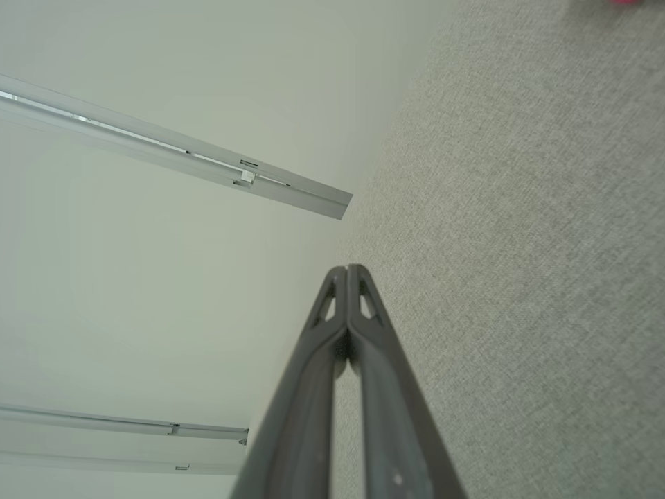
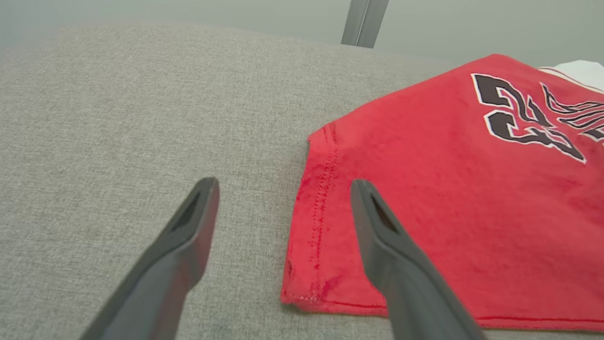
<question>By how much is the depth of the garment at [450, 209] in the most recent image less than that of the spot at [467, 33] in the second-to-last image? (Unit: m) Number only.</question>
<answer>0.067</answer>
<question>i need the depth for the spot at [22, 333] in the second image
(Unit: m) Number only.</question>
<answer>0.126</answer>
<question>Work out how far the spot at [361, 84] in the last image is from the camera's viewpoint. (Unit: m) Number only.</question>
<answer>0.322</answer>
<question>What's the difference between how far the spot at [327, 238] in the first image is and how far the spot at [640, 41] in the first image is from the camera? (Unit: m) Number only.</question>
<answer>0.670</answer>
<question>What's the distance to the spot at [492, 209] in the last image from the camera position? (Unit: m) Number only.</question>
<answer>0.209</answer>
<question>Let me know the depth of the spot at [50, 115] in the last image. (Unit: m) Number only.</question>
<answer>0.221</answer>
